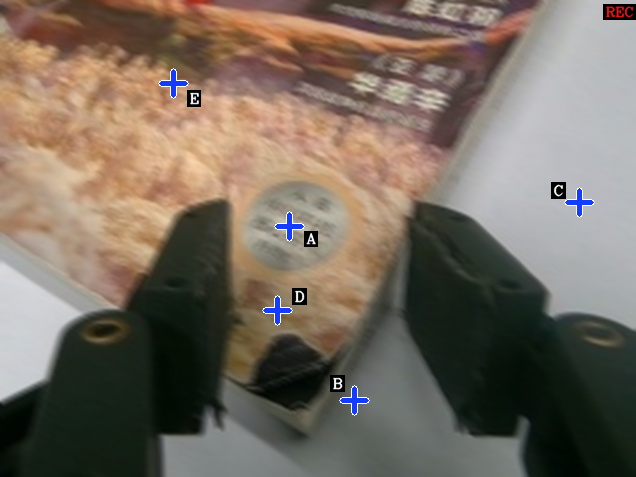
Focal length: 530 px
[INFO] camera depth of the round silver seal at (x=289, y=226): 4.5 inches
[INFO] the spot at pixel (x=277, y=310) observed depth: 4.1 inches
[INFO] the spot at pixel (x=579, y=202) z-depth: 4.9 inches
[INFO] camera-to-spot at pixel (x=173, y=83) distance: 5.6 inches
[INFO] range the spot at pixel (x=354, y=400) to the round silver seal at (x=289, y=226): 1.5 inches
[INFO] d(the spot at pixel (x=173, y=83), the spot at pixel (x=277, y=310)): 3.0 inches
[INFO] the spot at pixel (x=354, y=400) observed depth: 4.1 inches
